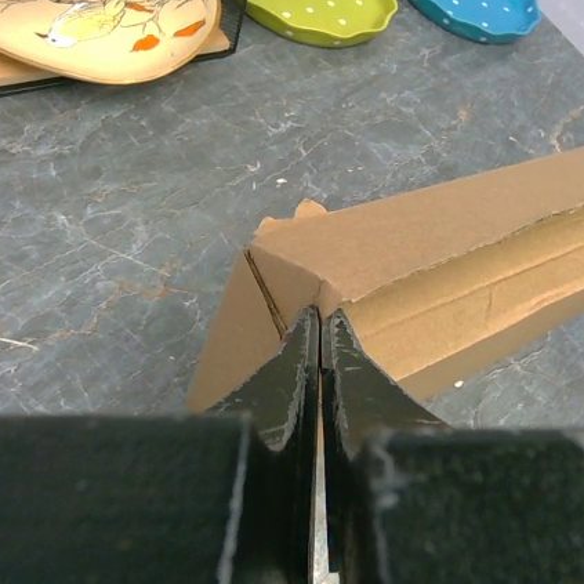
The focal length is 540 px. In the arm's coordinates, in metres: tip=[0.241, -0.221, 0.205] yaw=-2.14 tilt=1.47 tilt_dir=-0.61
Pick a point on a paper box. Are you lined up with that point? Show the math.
Paper box: pixel (558, 251)
Spot straight below the gripper: (322, 322)
Gap right in the picture ≈ 0.112 m
Gap up in the picture ≈ 0.060 m
Picture right, in the arm's axes = (cos(yaw), sin(yaw)) = (cos(-2.14), sin(-2.14)) = (-0.539, -0.842)
Picture up, in the arm's axes = (-sin(yaw), cos(yaw)) = (0.842, -0.539)
Move = gap right * picture right + gap up * picture up = 0.112 * (-0.539, -0.842) + 0.060 * (0.842, -0.539) = (-0.010, -0.127) m
Goal = tip + move = (0.241, -0.221) + (-0.010, -0.127) = (0.231, -0.348) m
Length of the move = sqrt((-0.010)^2 + (-0.127)^2) = 0.127 m
Lined up (within 0.02 m)? 0.127 >= 0.02, so no
